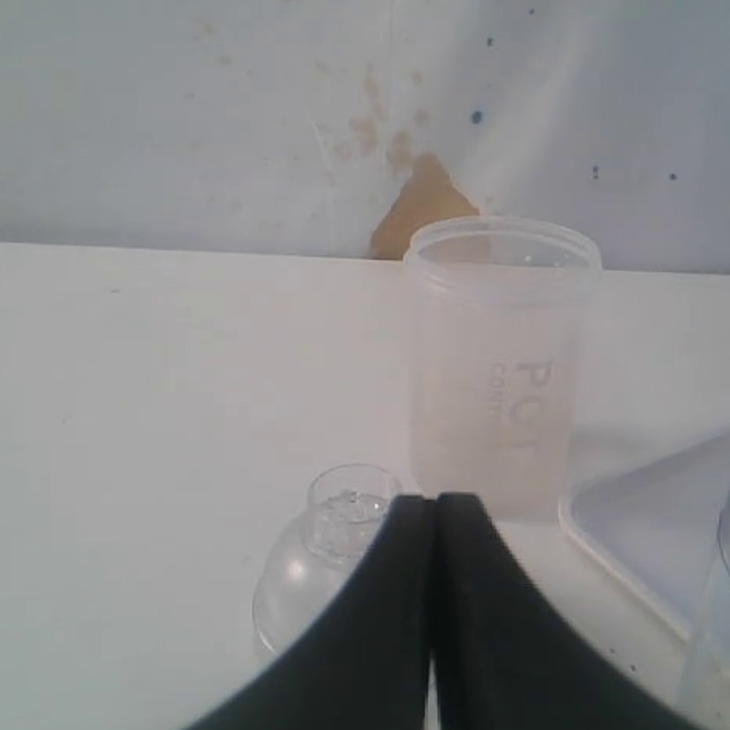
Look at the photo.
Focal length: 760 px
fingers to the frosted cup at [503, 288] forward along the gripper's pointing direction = 233 millimeters
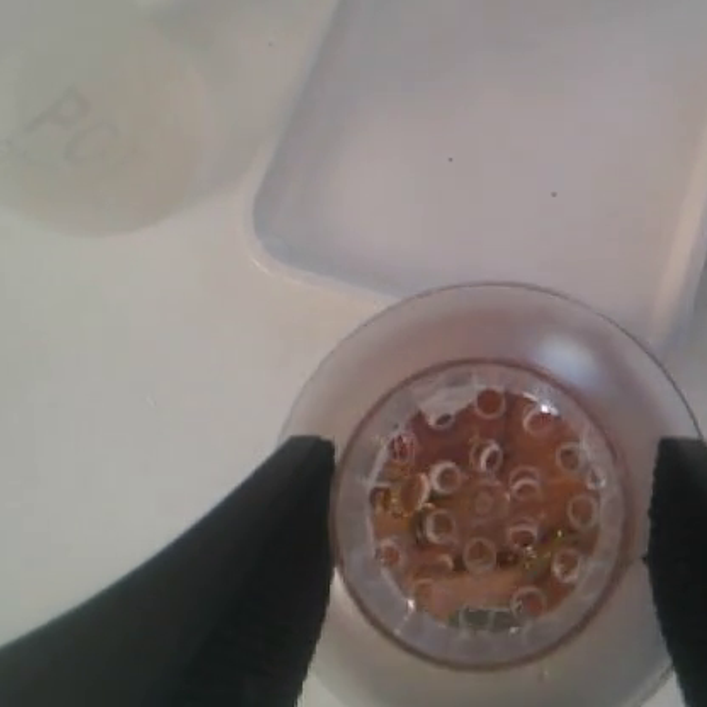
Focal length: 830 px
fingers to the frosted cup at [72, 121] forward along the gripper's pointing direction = 169 millimeters
